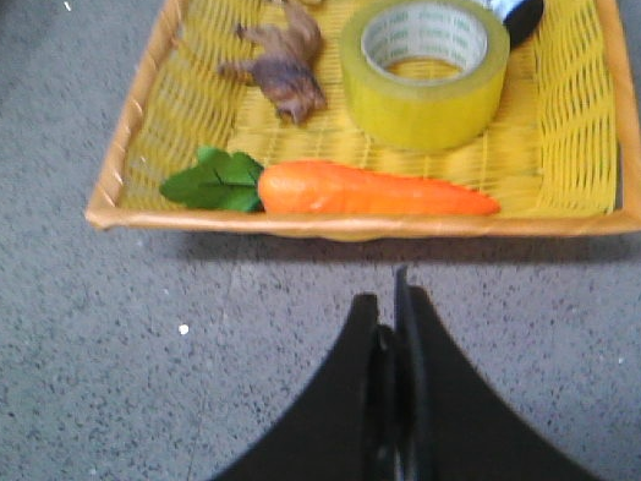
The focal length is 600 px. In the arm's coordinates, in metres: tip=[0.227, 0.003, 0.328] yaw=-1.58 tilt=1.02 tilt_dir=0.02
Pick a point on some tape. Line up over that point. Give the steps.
Tape: pixel (425, 66)
Where the gripper would land: below the image
Error right in the image ~ 0.018 m
Error up in the image ~ 0.291 m
Image right, in the arm's axes = (cos(yaw), sin(yaw)) = (cos(-1.58), sin(-1.58)) = (-0.009, -1.000)
Image up, in the arm's axes = (-sin(yaw), cos(yaw)) = (1.000, -0.009)
Move = error right * image right + error up * image up = 0.018 * (-0.009, -1.000) + 0.291 * (1.000, -0.009) = (0.291, -0.021) m
Target = tip + move = (0.227, 0.003) + (0.291, -0.021) = (0.518, -0.018) m
Length of the move = sqrt(0.291**2 + (-0.021)**2) = 0.292 m
Lined up to begin with (within 0.02 m)? 0.292 >= 0.02, so no
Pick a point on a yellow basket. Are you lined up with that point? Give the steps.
Yellow basket: pixel (611, 89)
Where the gripper would land: below the image
Error right in the image ~ 0.123 m
Error up in the image ~ 0.209 m
Image right, in the arm's axes = (cos(yaw), sin(yaw)) = (cos(-1.58), sin(-1.58)) = (-0.009, -1.000)
Image up, in the arm's axes = (-sin(yaw), cos(yaw)) = (1.000, -0.009)
Move = error right * image right + error up * image up = 0.123 * (-0.009, -1.000) + 0.209 * (1.000, -0.009) = (0.208, -0.125) m
Target = tip + move = (0.227, 0.003) + (0.208, -0.125) = (0.435, -0.122) m
Length of the move = sqrt(0.208**2 + (-0.125)**2) = 0.243 m
Lined up (within 0.02 m)? 0.243 >= 0.02, so no
